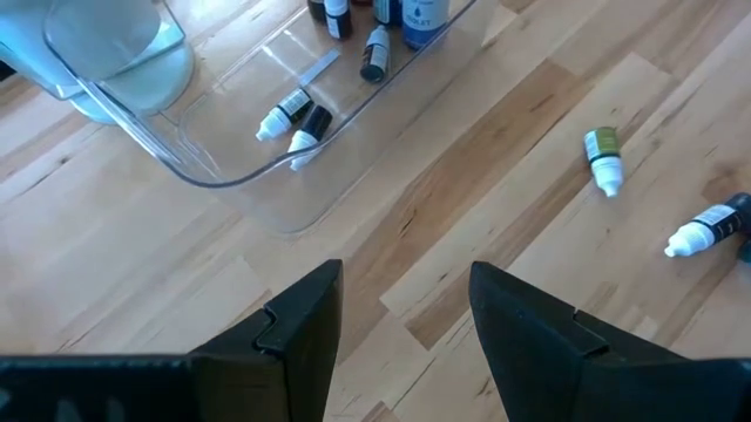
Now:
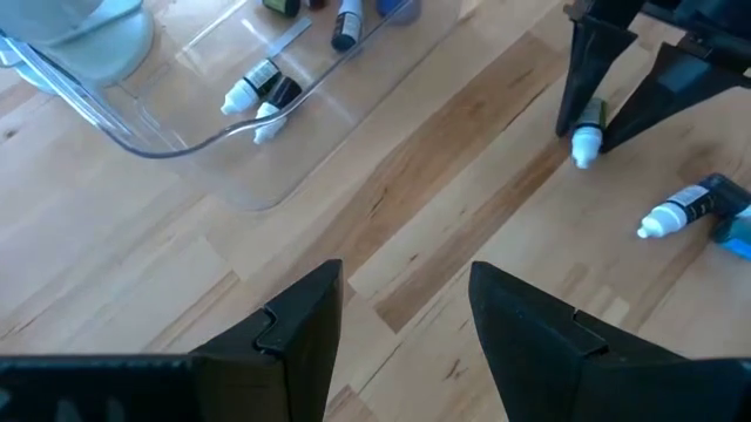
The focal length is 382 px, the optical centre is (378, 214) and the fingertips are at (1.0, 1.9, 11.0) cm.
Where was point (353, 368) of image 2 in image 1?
[387, 385]
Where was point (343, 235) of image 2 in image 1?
[374, 255]
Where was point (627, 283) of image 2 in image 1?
[655, 301]
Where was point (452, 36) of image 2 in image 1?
[475, 63]
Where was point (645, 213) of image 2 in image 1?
[671, 233]
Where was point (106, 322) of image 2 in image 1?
[152, 338]
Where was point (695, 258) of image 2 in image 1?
[724, 277]
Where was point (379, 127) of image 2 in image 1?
[406, 152]
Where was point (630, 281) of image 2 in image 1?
[659, 300]
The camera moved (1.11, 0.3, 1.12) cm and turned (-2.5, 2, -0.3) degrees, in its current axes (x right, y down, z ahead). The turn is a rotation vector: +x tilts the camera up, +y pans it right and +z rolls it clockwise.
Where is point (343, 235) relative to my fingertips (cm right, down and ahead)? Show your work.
In image 1: (374, 255)
Lens distortion: small
Without the rotation = (374, 255) rotated by (2.5, -2, 0.3) degrees = (361, 238)
Shift in x = 361 - 343 = 18 px
Pixels from centre = 361 - 378 = -17 px
Depth = (focal length · move right - pixels from centre · move ahead) / shift = (382 · 1.11 - (-17) · 1.12) / 18 = (424.02 - (-19.04)) / 18 = 443.06 / 18 = 24.6 cm
Right of the camera = (x - centre x) · depth / focal length = (343 - 378) · 24.6 / 382 = -2.3 cm
Down from the camera = (y - centre y) · depth / focal length = (235 - 214) · 24.6 / 382 = 1.4 cm
Offset = (right, down, depth) - fingertips = (-2.3, 1.4, 24.6) - (1.0, 1.9, 11.0) = (-3.3, -0.5, 13.6) cm
Between the fingers? no
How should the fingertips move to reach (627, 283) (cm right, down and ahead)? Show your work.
In image 1: (655, 301)
Lens distortion: small
Without the rotation = (655, 301) rotated by (2.5, -2, 0.3) degrees = (632, 283)
Shift in x = 632 - 627 = 5 px, too small to triangulate
Estimated depth ≈ 23.8 cm
Right of the camera ≈ 15.7 cm
Down from the camera ≈ 4.3 cm
Offset = (right, down, depth) - fingertips = (15.7, 4.3, 23.8) - (1.0, 1.9, 11.0) = (14.7, 2.4, 12.8) cm
Between the fingers? no
